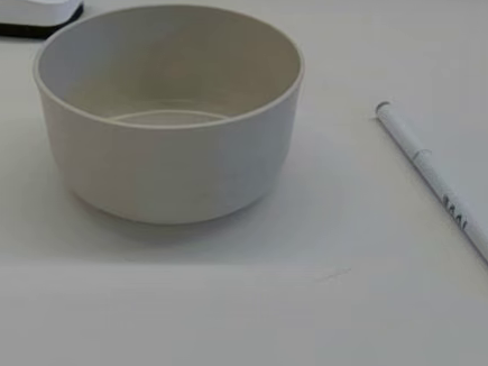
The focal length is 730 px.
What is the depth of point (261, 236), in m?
0.277
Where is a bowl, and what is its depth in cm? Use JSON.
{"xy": [168, 80], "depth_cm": 34.2}
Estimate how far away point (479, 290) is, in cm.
25.2
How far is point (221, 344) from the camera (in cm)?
23.3
